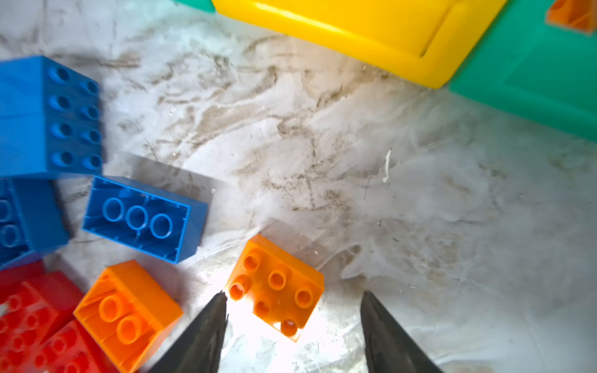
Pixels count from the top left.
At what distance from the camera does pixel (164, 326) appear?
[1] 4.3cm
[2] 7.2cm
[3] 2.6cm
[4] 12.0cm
[4]
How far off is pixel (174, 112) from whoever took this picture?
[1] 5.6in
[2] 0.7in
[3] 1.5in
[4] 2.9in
[1]
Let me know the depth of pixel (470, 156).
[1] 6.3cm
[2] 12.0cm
[2]
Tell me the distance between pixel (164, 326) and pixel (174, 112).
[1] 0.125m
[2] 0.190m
[1]
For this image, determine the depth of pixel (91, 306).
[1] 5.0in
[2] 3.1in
[1]
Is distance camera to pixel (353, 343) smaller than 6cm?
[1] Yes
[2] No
[2]
